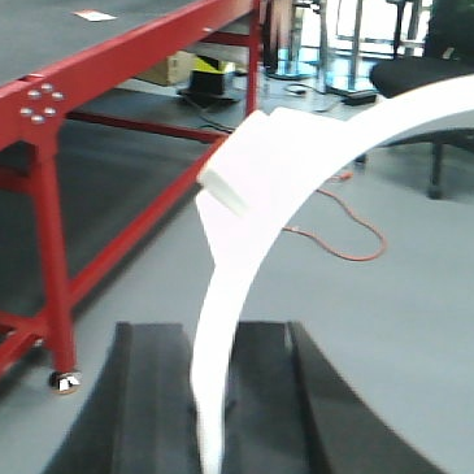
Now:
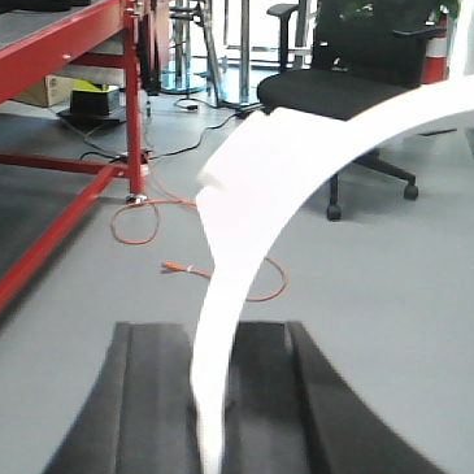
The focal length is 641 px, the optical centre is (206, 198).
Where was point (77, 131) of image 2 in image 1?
[196, 106]
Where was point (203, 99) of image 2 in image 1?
[311, 85]
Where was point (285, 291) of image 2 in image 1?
[383, 255]
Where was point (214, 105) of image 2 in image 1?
[322, 91]
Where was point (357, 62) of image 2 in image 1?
[470, 53]
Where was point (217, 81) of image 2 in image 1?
[326, 69]
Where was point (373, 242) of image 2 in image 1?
[471, 220]
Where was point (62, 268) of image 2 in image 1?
[183, 219]
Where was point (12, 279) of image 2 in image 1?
[144, 220]
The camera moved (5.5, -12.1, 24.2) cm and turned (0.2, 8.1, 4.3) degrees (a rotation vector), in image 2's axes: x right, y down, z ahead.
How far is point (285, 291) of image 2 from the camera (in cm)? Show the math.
In image 1: (383, 255)
Lens distortion: small
Corrected for the turn = (383, 255) rotated by (-0.2, -8.1, -4.3) degrees = (292, 246)
Disparity in y = 246 - 291 = -45 px
Pixels from centre = 246 - 198 = 48 px
Depth = (focal length * move down - pixels from centre * move ahead) / disparity = (641 * (-12.1) - 48 * 24.2) / (-45) = (-7756.1 - 1161.6) / (-45) = -8917.7 / (-45) = 198.2 cm
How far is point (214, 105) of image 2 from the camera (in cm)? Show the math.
In image 1: (322, 91)
Lens distortion: small
Corrected for the turn = (322, 91) rotated by (-0.2, -8.1, -4.3) degrees = (222, 90)
Disparity in y = 90 - 105 = -15 px
Pixels from centre = 90 - 198 = -108 px
Depth = (focal length * move down - pixels from centre * move ahead) / disparity = (641 * (-12.1) - (-108) * 24.2) / (-15) = (-7756.1 - (-2613.6)) / (-15) = -5142.5 / (-15) = 342.8 cm
